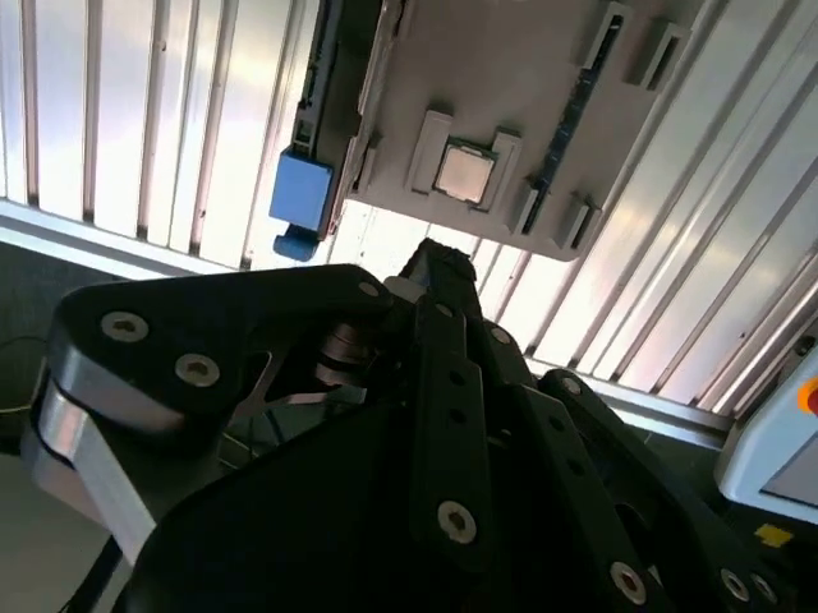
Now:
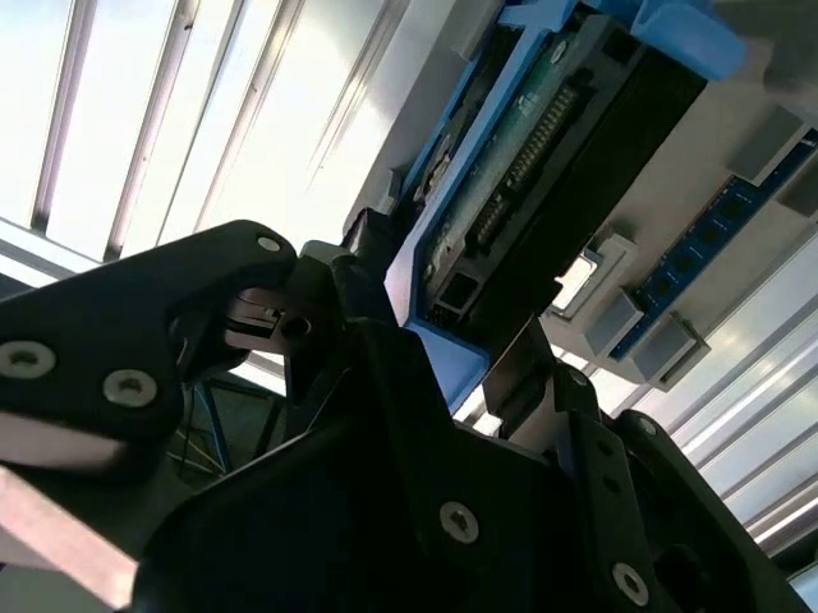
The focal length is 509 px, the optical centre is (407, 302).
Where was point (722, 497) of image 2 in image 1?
[679, 358]
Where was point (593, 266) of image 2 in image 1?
[491, 162]
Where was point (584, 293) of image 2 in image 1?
[492, 187]
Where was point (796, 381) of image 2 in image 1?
[700, 240]
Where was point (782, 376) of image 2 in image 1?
[687, 238]
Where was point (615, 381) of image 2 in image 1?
[549, 264]
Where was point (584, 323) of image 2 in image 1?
[503, 215]
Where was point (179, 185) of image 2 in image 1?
[179, 168]
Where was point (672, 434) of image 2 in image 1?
[615, 305]
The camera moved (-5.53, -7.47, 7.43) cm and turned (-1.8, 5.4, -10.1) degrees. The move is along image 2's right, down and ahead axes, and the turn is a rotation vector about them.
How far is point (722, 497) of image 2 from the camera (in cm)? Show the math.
Same point in image 1: (679, 358)
Lens distortion: small
Corrected for the turn = (679, 358) rotated by (1.8, -5.4, 10.1) degrees = (608, 380)
Shift in y = 380 - 497 = -117 px
Pixels from centre = 380 - 302 = 78 px
Depth = (focal length × move down - pixels from centre × move ahead) / shift = (509 × (-7.47) - 78 × 7.43) / (-117) = (-3802.23 - 579.54) / (-117) = -4381.77 / (-117) = 37.5 cm
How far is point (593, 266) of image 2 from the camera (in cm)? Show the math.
Same point in image 1: (491, 162)
Lens distortion: small
Corrected for the turn = (491, 162) rotated by (1.8, -5.4, 10.1) degrees = (468, 159)
Shift in x = 468 - 593 = -125 px
Pixels from centre = 468 - 407 = 61 px
Depth = (focal length × move right - pixels from centre × move ahead) / shift = (509 × (-5.53) - 61 × 7.43) / (-125) = (-2814.77 - 453.23) / (-125) = -3268 / (-125) = 26.1 cm
